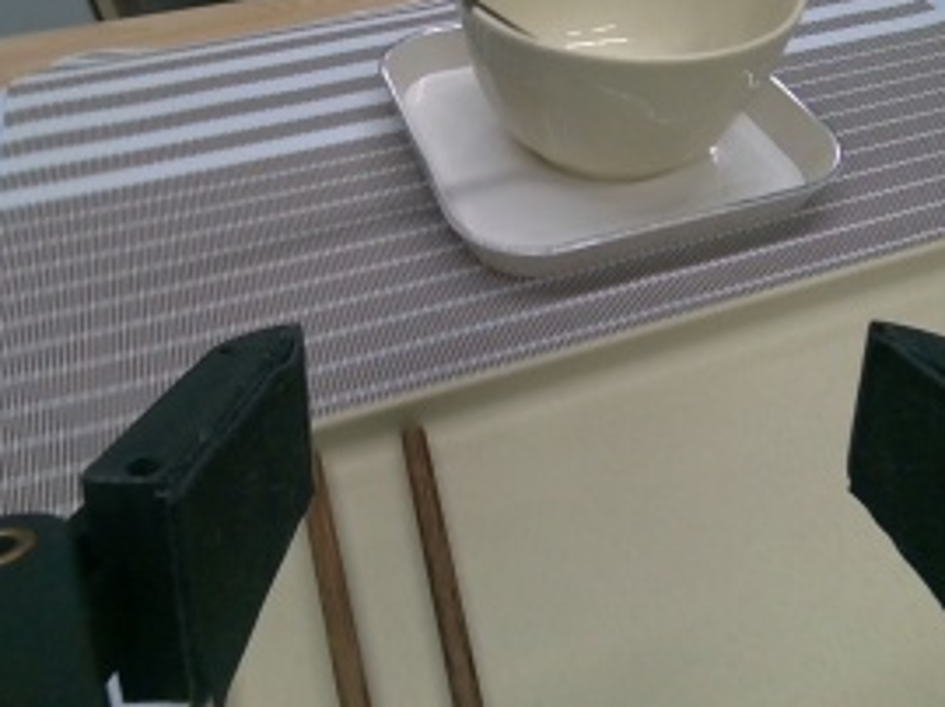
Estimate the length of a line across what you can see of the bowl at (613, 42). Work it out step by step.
Real size ≈ 10.1 cm
Edge pixels: (467, 42), (785, 42)
Apparent size = 785 − 467 = 318 px
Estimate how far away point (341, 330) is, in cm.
24.3
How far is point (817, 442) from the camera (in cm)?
21.3
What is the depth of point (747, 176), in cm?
29.1
